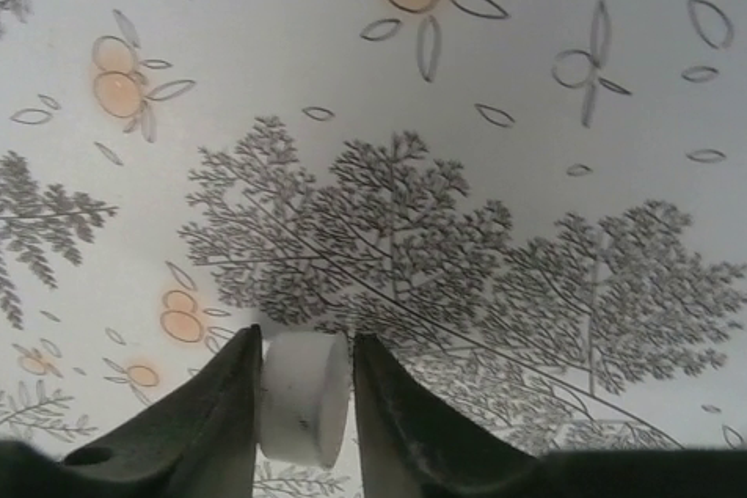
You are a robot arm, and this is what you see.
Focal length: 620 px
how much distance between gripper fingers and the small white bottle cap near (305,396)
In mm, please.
17 millimeters
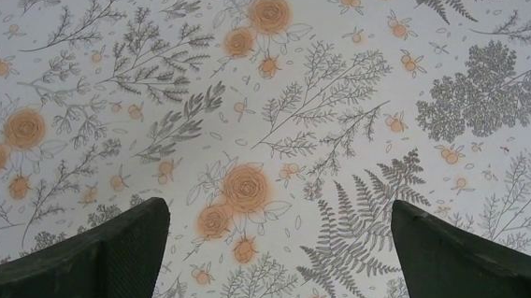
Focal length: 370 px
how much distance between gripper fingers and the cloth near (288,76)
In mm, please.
227 millimeters
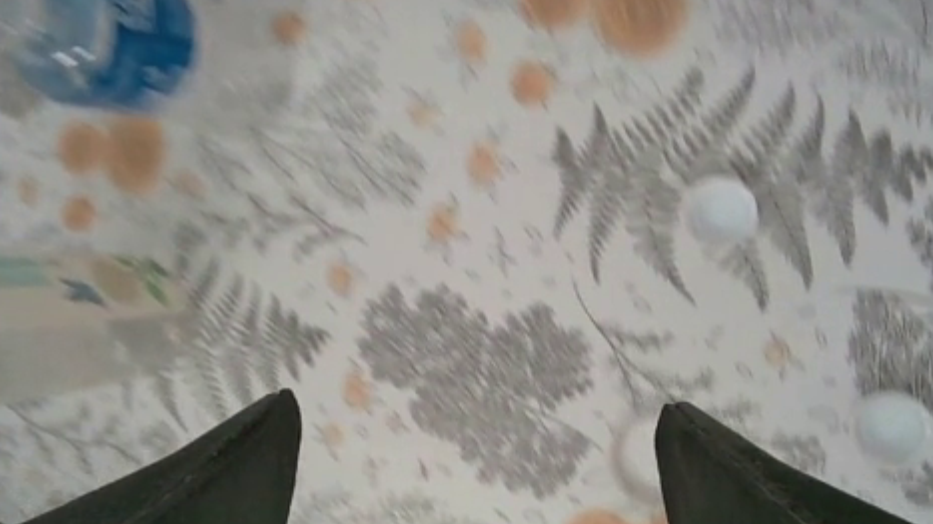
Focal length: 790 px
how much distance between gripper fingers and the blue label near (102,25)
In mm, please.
247 millimeters
